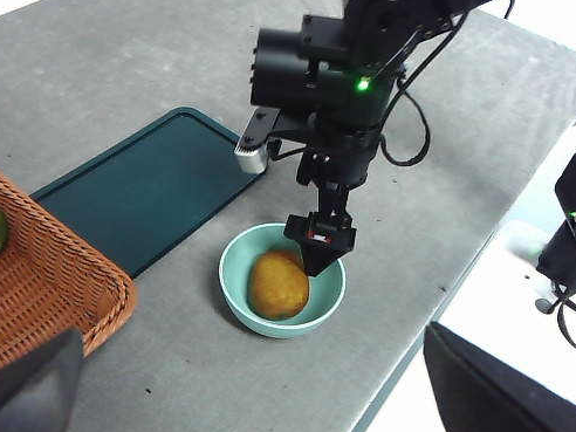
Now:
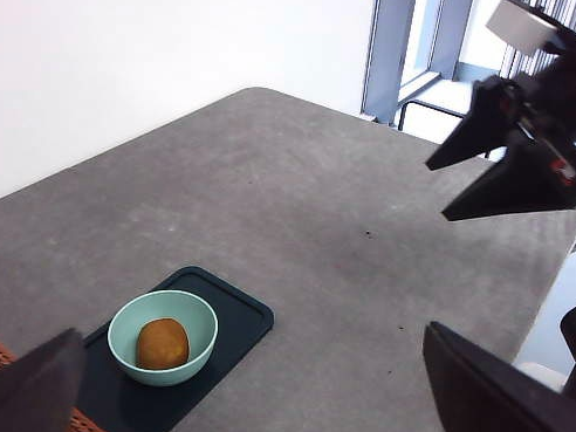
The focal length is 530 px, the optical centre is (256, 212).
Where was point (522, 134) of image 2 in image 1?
moved
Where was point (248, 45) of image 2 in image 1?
out of view
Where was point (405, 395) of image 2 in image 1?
[391, 242]
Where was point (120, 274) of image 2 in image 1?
[111, 109]
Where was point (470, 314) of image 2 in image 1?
[465, 172]
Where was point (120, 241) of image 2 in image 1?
[111, 76]
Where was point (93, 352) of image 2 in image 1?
[84, 183]
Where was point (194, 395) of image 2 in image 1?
[186, 228]
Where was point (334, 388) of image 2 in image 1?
hidden
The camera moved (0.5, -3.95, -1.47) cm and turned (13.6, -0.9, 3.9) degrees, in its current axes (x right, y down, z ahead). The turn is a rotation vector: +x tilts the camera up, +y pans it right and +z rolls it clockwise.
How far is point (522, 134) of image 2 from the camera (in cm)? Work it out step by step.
Match in image 1: it moved, so can't triangulate
Depth by eye ~ 38.4 cm
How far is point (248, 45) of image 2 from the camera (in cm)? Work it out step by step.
Match in image 1: out of view, so can't triangulate
Depth by eye ~ 125.9 cm
